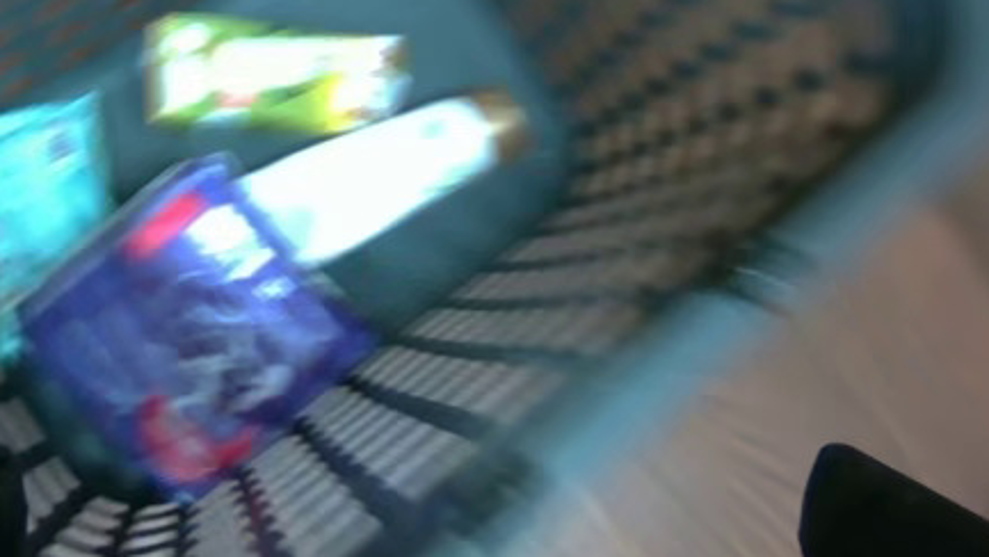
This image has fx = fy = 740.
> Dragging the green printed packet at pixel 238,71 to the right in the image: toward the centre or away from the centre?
toward the centre
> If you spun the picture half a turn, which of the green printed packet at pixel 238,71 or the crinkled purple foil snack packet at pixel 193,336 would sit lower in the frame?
the green printed packet
